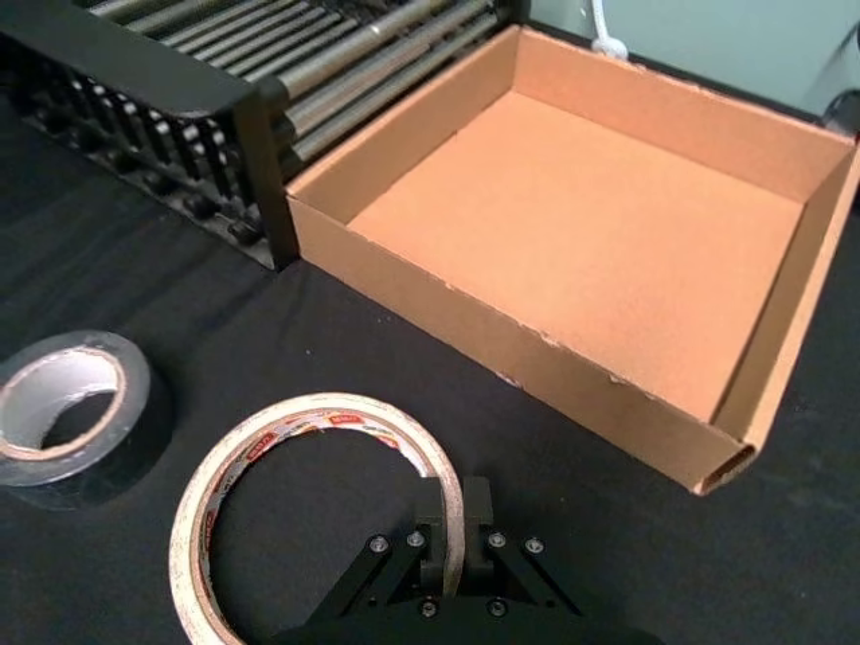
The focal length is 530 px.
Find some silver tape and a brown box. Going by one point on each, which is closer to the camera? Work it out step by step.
Silver tape: at (67, 368), depth ≈ 19.4 cm
Brown box: at (613, 231), depth ≈ 26.9 cm
Compare the depths: 19.4 < 26.9
Answer: silver tape
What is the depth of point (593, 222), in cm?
27.3
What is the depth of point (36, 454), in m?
0.166
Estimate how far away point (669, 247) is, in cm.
26.3
